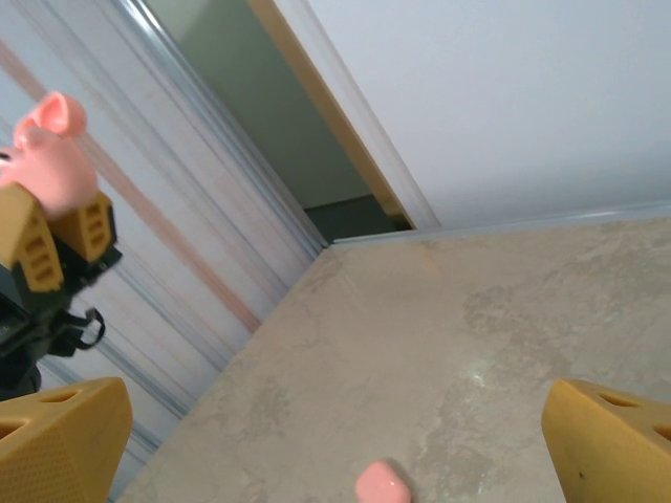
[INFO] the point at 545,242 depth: 21.9 in
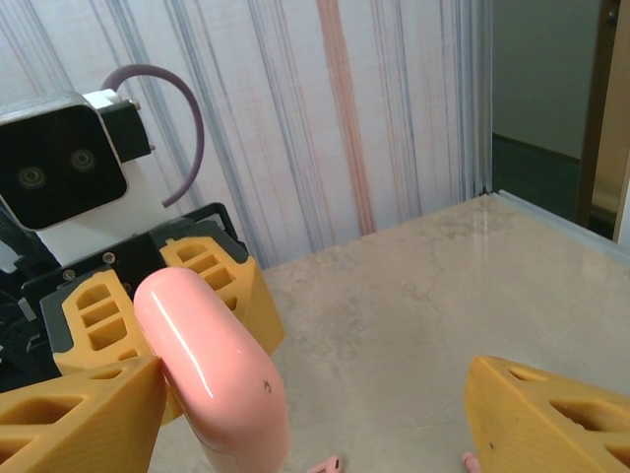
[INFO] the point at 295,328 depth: 21.4 in
